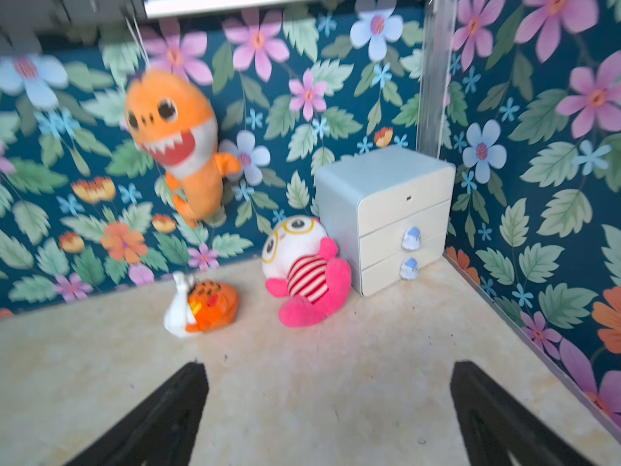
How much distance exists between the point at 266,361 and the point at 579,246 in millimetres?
392

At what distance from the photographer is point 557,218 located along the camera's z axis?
12.01 inches

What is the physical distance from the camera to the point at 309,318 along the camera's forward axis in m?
0.35

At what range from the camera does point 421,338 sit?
0.34 metres

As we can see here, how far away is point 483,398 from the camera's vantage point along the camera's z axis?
0.251 feet

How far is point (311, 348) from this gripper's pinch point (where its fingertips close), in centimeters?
27.1

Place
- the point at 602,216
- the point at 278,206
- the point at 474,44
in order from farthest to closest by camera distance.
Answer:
the point at 278,206, the point at 474,44, the point at 602,216

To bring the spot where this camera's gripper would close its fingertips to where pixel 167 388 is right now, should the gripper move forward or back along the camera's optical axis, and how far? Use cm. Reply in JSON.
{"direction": "back", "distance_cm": 1.8}

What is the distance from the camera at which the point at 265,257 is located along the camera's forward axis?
1.373ft

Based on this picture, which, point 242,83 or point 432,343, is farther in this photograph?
point 242,83

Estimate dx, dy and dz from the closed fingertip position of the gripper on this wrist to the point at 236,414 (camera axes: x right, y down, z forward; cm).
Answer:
(-8.6, 14.1, 20.1)

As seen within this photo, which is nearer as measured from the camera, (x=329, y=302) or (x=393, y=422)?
(x=393, y=422)

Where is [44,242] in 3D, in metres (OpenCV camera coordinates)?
(-0.463, 0.016, 0.465)

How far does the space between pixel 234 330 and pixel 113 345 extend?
18.4 cm

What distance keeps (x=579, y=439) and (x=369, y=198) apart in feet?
0.98

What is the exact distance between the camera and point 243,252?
53.4 centimetres

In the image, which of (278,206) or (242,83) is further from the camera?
(278,206)

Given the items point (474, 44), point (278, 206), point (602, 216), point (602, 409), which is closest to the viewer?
point (602, 216)

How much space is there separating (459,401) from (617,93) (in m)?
0.32

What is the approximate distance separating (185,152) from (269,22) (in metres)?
0.22

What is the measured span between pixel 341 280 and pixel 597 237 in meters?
0.28

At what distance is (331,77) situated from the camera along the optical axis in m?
0.42

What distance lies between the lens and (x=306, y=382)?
31.6 cm

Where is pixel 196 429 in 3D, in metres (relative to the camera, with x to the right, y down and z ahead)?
(-0.039, 0.063, 0.091)

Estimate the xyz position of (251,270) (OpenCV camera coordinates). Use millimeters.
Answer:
(-113, 68, 510)

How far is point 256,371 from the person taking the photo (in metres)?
0.34

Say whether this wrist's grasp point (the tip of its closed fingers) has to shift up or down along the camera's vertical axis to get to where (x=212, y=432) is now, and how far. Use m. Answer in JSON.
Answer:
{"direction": "down", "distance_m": 0.151}
